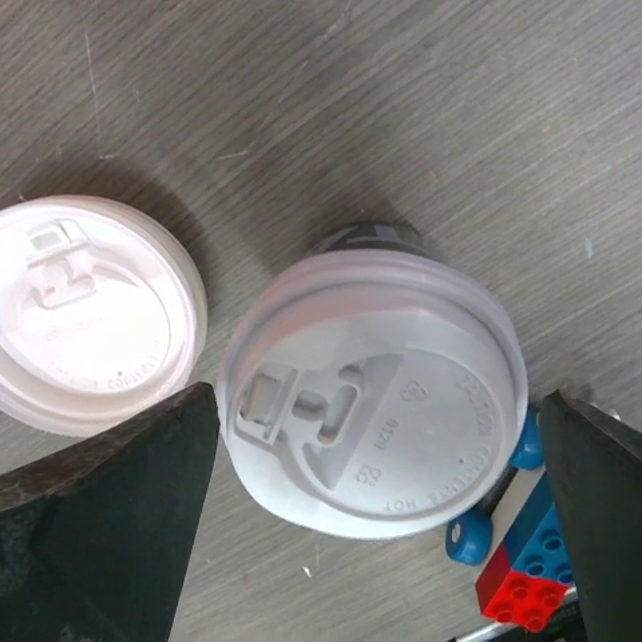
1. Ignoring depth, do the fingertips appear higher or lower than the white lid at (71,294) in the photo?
The fingertips are lower in the photo.
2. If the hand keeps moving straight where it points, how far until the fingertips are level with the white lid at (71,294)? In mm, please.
61 millimetres from the fingertips.
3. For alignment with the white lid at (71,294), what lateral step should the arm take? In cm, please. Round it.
About 11 centimetres to the left, I think.
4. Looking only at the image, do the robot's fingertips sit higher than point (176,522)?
Yes.
